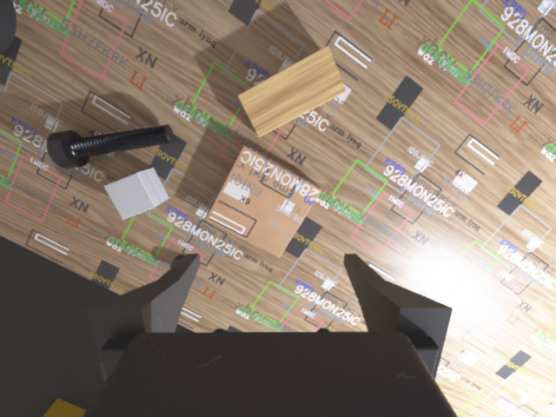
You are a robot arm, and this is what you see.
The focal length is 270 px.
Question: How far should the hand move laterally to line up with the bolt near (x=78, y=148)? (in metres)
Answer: 0.198 metres left

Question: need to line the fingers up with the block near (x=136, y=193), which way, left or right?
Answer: Left

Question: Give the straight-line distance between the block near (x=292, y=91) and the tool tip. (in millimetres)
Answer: 175 millimetres

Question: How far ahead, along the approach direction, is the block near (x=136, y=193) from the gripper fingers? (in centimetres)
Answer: 12.4 centimetres

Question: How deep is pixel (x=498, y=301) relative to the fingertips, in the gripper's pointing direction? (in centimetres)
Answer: 15.5 centimetres

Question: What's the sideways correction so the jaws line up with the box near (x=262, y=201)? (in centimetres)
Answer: 1.1 centimetres left

